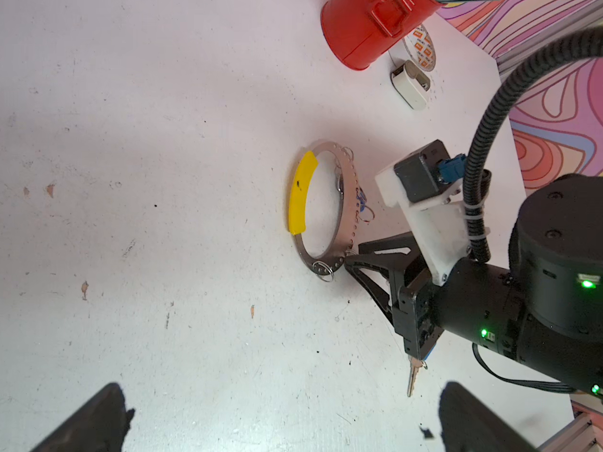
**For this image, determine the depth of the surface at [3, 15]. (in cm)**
19.8

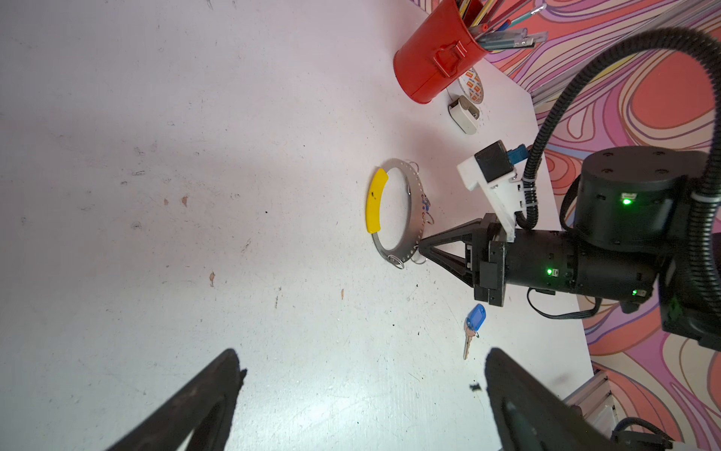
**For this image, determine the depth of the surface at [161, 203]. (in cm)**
19.9

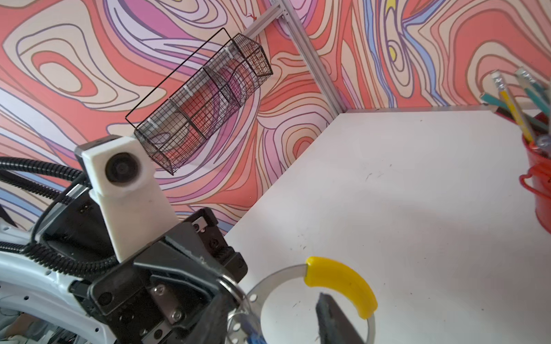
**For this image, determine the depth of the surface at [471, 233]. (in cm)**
31.6

